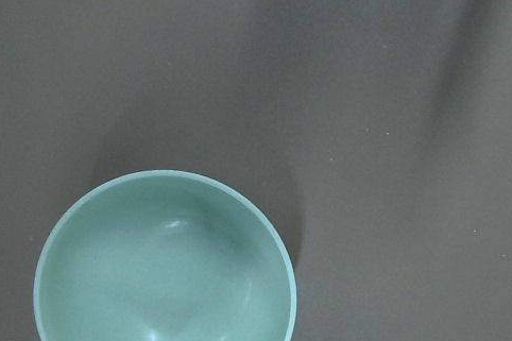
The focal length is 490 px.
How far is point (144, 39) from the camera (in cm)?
29.6
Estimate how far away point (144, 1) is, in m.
0.294
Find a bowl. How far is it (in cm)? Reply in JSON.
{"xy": [164, 287], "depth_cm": 29.9}
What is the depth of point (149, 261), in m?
0.297
